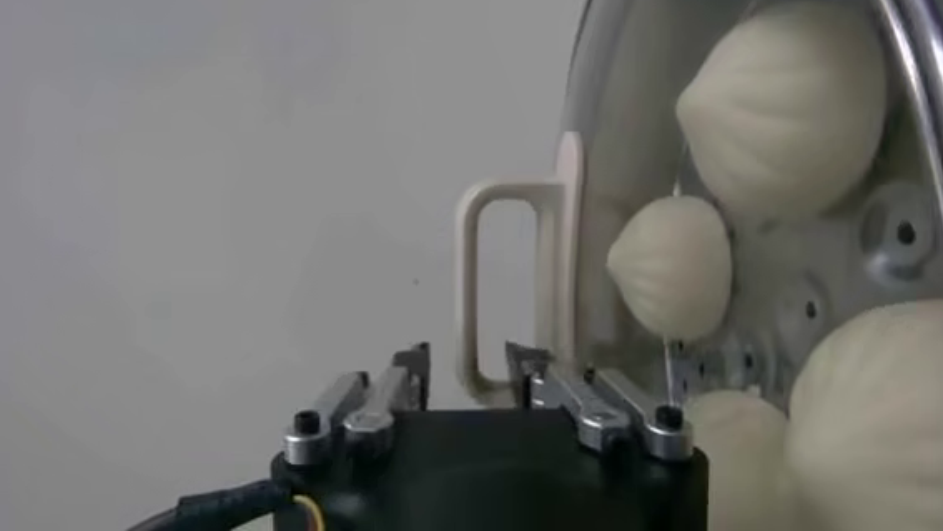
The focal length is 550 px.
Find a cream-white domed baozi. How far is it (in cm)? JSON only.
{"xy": [782, 97], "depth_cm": 18.1}
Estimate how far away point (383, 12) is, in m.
0.52
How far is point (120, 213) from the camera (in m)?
0.55
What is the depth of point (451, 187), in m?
0.54
